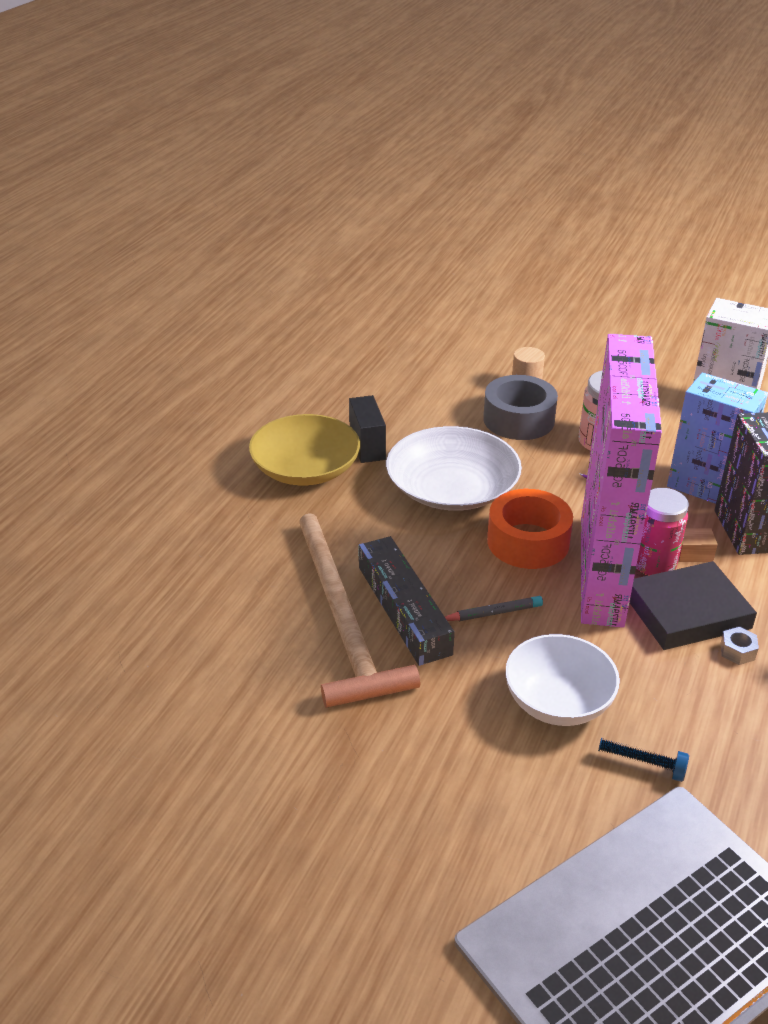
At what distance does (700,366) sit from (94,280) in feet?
3.678

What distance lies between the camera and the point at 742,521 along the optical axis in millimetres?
1436

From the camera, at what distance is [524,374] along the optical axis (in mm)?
1737

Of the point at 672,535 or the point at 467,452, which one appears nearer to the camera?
the point at 672,535

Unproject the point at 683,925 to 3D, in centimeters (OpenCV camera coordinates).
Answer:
(27.7, 38.2, 102.2)

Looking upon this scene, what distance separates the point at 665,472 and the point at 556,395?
20.3 centimetres

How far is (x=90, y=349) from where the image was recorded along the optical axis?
187.4cm

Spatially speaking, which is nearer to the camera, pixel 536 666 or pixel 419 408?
pixel 536 666

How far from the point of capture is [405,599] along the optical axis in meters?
1.327

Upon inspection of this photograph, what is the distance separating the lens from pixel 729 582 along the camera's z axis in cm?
137.1

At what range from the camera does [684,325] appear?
1946mm

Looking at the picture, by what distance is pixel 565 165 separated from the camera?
2538 mm

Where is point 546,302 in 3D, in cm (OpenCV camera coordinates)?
(29.6, -38.2, 201.2)

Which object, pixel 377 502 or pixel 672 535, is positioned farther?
pixel 377 502

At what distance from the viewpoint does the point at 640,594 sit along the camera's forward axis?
4.441 feet

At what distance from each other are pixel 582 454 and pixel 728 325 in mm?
282

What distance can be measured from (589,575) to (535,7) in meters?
2.915
